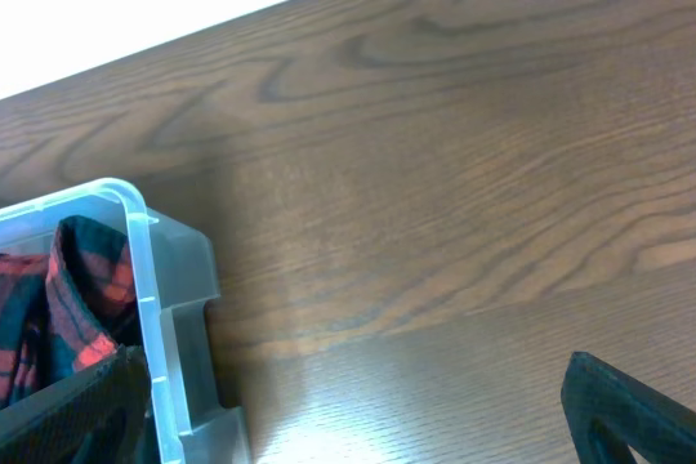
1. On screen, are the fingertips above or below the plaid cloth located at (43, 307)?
below
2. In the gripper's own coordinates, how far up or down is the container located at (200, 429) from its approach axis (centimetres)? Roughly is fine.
down: 18
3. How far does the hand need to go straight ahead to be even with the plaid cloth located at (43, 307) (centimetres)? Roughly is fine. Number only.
14
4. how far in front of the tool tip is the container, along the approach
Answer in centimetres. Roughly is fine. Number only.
13
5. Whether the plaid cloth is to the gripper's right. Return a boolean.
false
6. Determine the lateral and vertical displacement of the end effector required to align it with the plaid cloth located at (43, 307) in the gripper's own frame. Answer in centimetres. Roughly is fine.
left: 20; down: 8
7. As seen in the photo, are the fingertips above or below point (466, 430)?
above
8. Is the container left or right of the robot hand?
left
